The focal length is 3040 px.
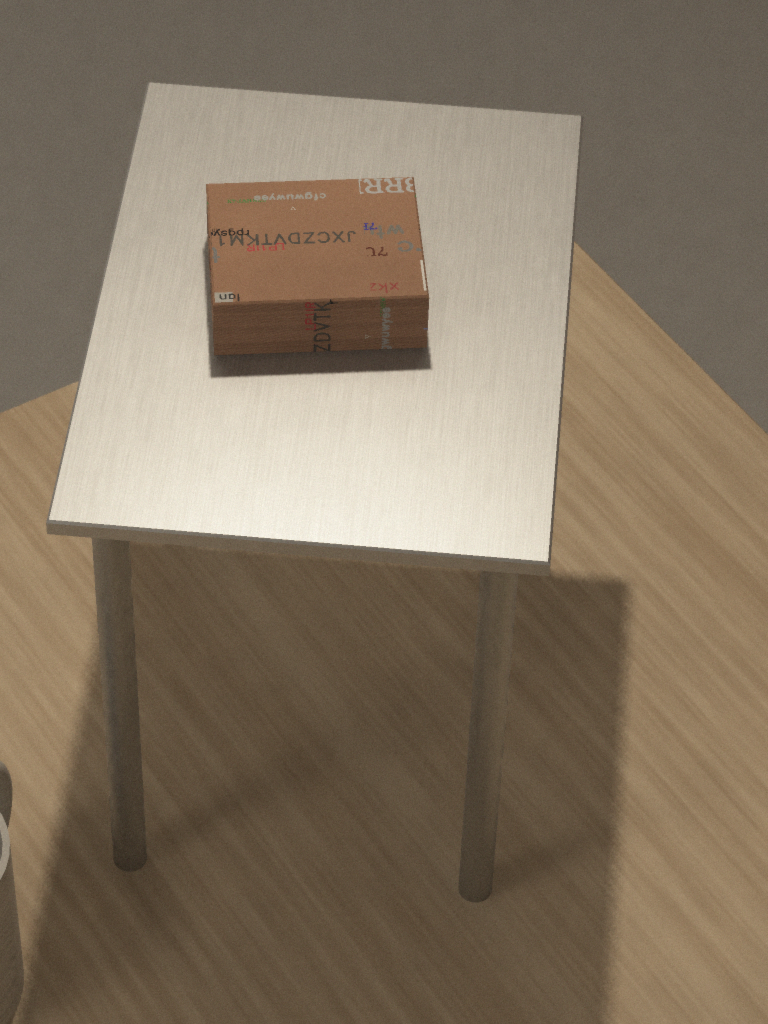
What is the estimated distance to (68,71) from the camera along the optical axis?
9.496ft

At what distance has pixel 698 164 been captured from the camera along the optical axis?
9.262ft

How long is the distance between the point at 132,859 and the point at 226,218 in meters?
0.29

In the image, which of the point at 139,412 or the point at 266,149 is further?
the point at 266,149

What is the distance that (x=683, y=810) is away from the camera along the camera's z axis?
4.454ft

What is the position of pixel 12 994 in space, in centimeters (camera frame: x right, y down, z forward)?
(-15.4, 20.1, 126.6)

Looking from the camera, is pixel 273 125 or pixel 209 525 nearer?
pixel 209 525

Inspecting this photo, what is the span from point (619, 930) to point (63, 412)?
0.41 m

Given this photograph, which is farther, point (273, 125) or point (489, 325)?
point (273, 125)

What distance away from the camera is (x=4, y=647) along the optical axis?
141.3 centimetres

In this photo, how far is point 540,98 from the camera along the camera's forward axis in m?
2.88

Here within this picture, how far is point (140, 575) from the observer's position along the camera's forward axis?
1446 mm

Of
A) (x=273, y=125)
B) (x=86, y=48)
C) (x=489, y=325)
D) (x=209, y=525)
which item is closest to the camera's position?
(x=209, y=525)

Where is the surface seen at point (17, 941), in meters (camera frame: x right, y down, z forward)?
(-0.151, 0.177, 1.258)

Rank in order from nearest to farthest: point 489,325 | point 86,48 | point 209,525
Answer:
point 209,525 < point 489,325 < point 86,48

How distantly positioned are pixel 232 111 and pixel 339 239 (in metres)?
0.12

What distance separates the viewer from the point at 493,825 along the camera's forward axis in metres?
1.28

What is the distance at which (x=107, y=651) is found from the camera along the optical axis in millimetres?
1221

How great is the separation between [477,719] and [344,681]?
0.594 feet

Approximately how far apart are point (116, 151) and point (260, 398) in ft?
5.47

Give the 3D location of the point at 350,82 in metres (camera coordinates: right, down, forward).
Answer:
(-0.032, -0.408, 2.893)

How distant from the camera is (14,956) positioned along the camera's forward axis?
1.26 m

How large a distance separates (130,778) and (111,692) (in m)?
0.06
